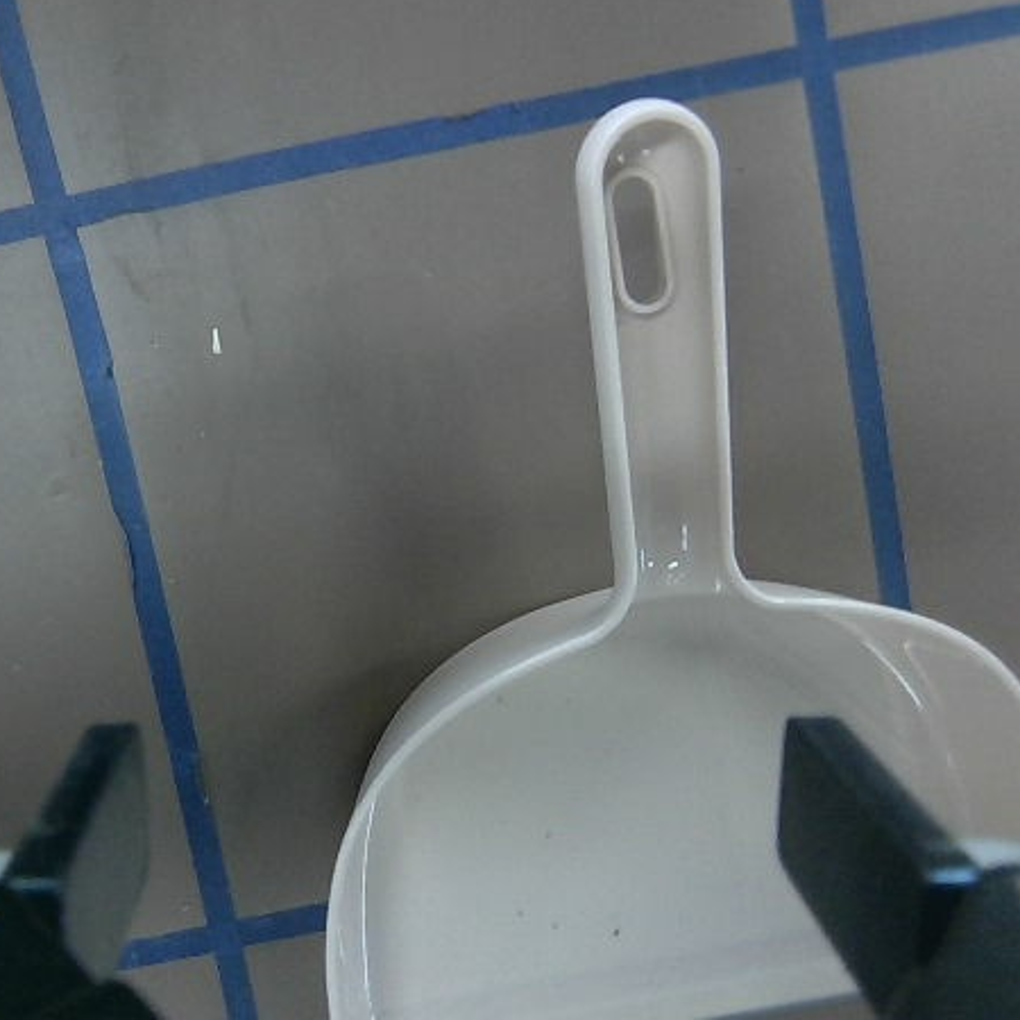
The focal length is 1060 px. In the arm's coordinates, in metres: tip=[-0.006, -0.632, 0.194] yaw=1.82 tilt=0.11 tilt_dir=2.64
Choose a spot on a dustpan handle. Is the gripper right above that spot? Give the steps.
Dustpan handle: pixel (647, 159)
Spot straight below the gripper: (391, 525)
Error right in the picture: about 0.080 m
Error up in the picture: about 0.113 m
Picture right, in the arm's axes = (cos(yaw), sin(yaw)) = (cos(1.82), sin(1.82)) = (-0.247, 0.969)
Picture up, in the arm's axes = (-sin(yaw), cos(yaw)) = (-0.969, -0.247)
Move = error right * picture right + error up * picture up = 0.080 * (-0.247, 0.969) + 0.113 * (-0.969, -0.247) = (-0.129, 0.050) m
Target = tip + move = (-0.006, -0.632) + (-0.129, 0.050) = (-0.135, -0.582) m
Length of the move = sqrt((-0.129)^2 + 0.050^2) = 0.138 m
Lined up (within 0.02 m)? 0.138 >= 0.02, so no
